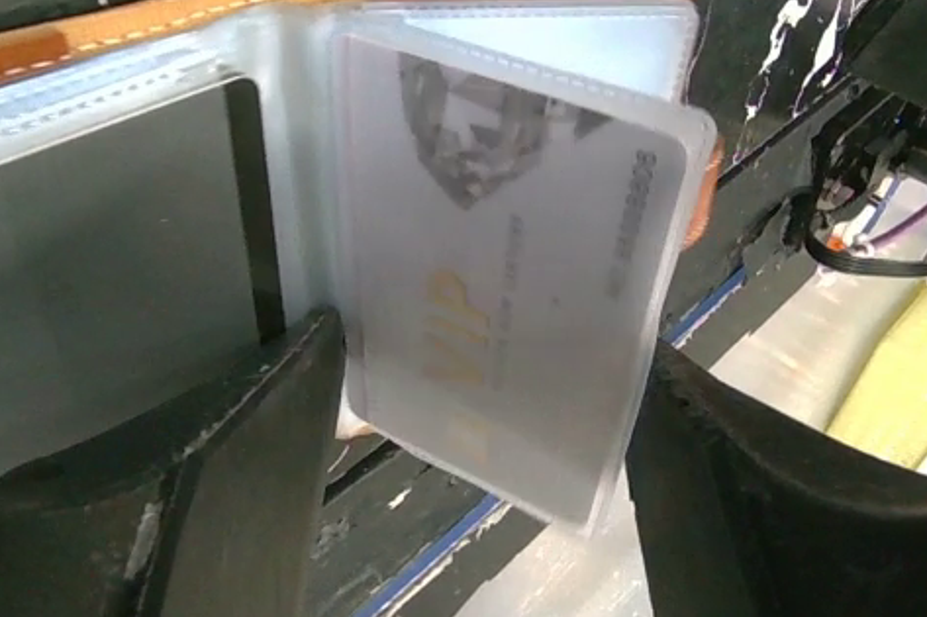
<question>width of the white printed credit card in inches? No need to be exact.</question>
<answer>2 inches</answer>
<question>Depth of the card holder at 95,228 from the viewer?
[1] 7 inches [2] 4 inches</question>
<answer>2</answer>
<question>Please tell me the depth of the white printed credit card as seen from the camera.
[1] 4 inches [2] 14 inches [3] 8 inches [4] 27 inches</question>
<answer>1</answer>
